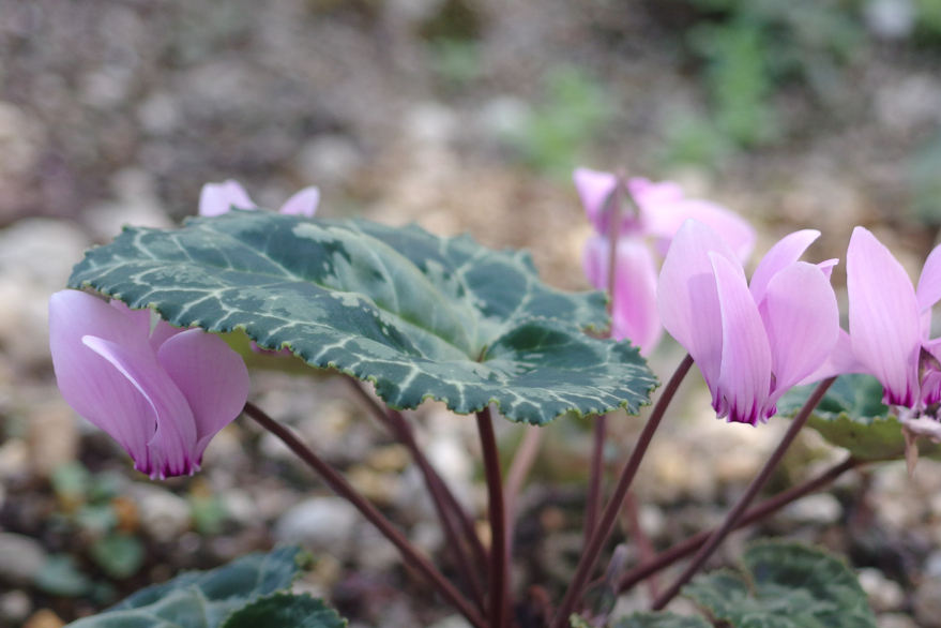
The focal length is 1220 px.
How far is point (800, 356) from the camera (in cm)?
12.4
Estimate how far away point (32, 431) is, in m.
0.227
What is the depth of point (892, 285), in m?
0.123
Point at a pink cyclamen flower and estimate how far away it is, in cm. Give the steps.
Pixel: (909, 325)
Endpoints: (913, 437), (938, 245)
Size in pixels = sqrt((938 - 913)**2 + (437 - 245)**2) = 194 px
Real size ~ 2.0 cm
Depth = focal length * real size / size in pixels = 1220 * 2.0 / 194 = 12.6 cm
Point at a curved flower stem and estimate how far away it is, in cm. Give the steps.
Pixel: (608, 309)
Endpoints: (586, 542), (622, 170)
Size in pixels = sqrt((622 - 586)**2 + (542 - 170)**2) = 374 px
Real size ~ 5.3 cm
Depth = focal length * real size / size in pixels = 1220 * 5.3 / 374 = 17.3 cm
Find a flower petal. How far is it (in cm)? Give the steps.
Pixel: (883, 318)
Endpoints: (860, 226), (904, 404)
Size in pixels = sqrt((904 - 860)**2 + (404 - 226)**2) = 183 px
Real size ~ 1.9 cm
Depth = focal length * real size / size in pixels = 1220 * 1.9 / 183 = 12.7 cm
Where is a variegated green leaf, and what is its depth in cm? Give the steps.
Pixel: (380, 312)
Endpoints: (91, 250), (652, 377)
Size in pixels = sqrt((652 - 91)**2 + (377 - 250)**2) = 575 px
Real size ~ 6.5 cm
Depth = focal length * real size / size in pixels = 1220 * 6.5 / 575 = 13.8 cm
